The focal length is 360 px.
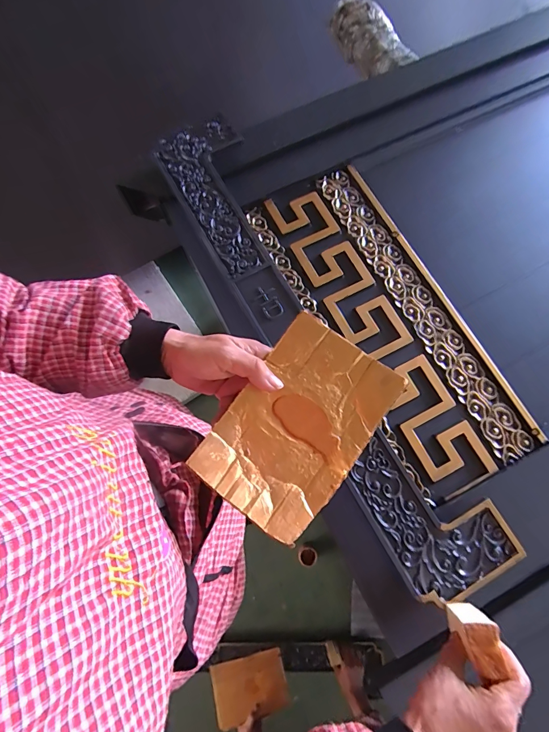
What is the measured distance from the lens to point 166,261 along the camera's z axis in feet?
4.083

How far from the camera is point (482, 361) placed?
557 mm

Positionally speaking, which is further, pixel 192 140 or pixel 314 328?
pixel 192 140

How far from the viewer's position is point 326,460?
30.3cm

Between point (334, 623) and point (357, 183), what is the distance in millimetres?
1154

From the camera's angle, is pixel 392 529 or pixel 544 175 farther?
pixel 544 175

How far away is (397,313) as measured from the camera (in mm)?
579

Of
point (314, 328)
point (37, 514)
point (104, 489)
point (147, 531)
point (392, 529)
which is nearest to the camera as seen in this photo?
point (37, 514)

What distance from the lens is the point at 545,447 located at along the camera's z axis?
1.686 ft

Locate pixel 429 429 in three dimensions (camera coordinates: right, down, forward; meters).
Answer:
(0.224, 0.092, 0.525)

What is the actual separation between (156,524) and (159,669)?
81 millimetres

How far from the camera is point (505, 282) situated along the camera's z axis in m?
0.598

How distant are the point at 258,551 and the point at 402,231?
0.972 meters

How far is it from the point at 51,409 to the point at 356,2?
3.545 ft

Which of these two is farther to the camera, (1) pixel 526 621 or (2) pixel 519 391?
(2) pixel 519 391

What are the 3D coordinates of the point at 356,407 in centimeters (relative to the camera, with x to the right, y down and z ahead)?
(7.1, 3.5, 31.1)

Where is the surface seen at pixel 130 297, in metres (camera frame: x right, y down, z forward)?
(-0.130, -0.062, 0.325)

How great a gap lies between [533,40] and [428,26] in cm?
86.6

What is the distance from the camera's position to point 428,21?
1.271 meters

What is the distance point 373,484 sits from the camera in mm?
455

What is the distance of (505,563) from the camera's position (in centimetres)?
43.2

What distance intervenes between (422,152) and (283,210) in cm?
28.4

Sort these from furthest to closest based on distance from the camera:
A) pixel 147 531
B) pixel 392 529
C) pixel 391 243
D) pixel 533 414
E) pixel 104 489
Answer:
pixel 391 243 > pixel 533 414 > pixel 392 529 > pixel 147 531 > pixel 104 489
